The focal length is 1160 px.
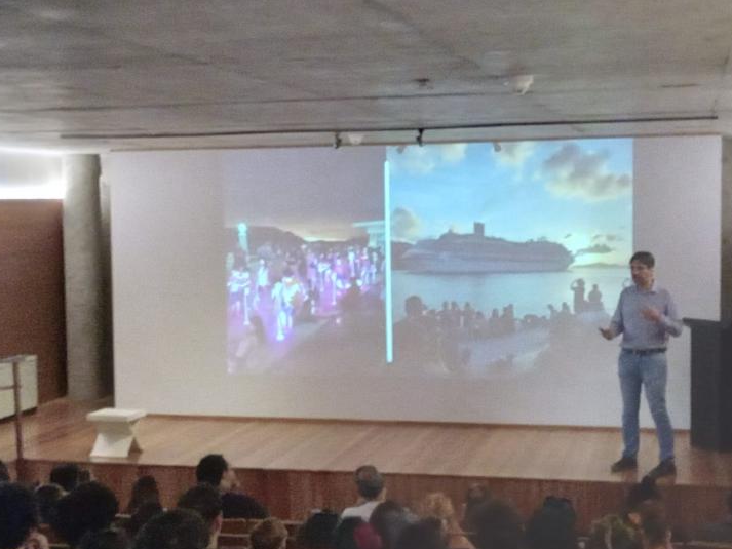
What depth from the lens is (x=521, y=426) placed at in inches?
381

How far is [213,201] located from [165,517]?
7636 mm

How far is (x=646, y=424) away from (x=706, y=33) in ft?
18.2

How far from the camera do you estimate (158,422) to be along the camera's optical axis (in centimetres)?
1024

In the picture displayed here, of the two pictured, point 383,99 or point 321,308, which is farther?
point 321,308

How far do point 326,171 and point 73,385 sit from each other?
3.49 meters

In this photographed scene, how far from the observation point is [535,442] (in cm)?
903

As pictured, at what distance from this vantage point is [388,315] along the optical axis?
10052mm

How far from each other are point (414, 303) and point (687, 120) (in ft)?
9.38

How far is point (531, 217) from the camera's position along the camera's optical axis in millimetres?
9576

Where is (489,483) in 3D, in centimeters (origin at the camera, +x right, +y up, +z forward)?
(82, -140, 774)

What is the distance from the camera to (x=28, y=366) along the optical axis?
10.8m

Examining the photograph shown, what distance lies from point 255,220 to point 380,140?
1.42 m

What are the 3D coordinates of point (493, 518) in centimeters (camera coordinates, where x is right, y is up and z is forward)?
(41, -79, 373)

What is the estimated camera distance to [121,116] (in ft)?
24.0

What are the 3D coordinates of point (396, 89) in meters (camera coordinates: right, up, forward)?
(0.16, 0.96, 6.05)

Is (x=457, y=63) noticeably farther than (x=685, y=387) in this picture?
No

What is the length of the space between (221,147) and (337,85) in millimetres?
4544

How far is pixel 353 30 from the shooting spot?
13.4ft

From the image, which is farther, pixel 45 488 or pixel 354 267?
pixel 354 267

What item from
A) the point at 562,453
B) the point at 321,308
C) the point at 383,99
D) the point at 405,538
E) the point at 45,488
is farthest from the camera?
the point at 321,308

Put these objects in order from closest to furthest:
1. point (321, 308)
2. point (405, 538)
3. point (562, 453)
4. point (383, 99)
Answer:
point (405, 538)
point (383, 99)
point (562, 453)
point (321, 308)

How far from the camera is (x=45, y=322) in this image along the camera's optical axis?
11401mm
